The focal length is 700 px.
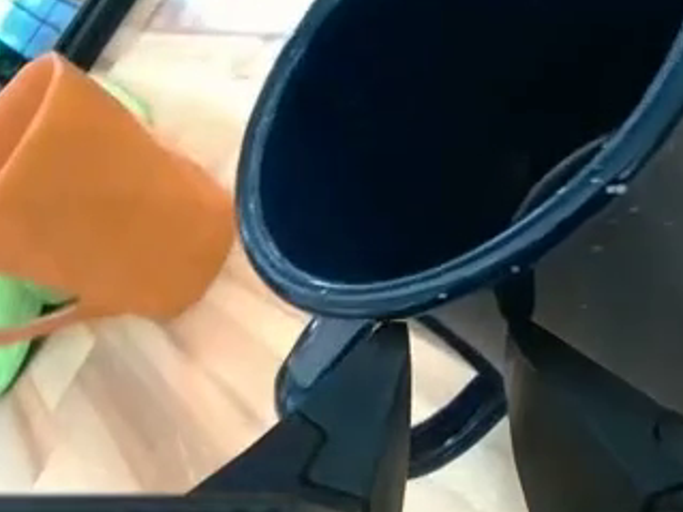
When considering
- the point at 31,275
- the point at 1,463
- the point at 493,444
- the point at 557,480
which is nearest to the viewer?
the point at 557,480

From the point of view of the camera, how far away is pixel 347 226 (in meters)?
0.153

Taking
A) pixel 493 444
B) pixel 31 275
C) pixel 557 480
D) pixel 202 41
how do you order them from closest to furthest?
pixel 557 480
pixel 493 444
pixel 31 275
pixel 202 41

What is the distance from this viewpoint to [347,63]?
0.160m

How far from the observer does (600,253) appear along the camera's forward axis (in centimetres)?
10.1

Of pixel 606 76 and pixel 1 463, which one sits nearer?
pixel 606 76

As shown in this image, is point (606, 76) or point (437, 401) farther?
point (437, 401)

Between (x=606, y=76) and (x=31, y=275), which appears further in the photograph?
(x=31, y=275)

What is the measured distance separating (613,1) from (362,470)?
127 millimetres

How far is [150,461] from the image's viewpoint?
287 millimetres

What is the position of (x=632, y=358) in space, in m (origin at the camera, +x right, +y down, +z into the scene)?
(0.055, 0.019, 0.126)

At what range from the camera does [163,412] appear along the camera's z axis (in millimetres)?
296

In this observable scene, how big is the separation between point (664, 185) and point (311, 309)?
56mm

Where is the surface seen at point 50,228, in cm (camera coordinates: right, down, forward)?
(-10.7, -1.1, 26.7)

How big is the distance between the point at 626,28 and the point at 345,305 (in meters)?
0.100

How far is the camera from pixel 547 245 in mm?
89

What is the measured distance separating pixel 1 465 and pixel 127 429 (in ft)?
0.370

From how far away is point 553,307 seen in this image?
110 millimetres

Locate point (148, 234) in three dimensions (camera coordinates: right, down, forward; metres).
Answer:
(-0.078, -0.009, 0.291)

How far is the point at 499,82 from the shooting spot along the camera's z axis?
0.569ft

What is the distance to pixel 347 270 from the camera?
0.456 feet

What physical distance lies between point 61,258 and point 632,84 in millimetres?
217

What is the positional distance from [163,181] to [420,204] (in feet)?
0.506
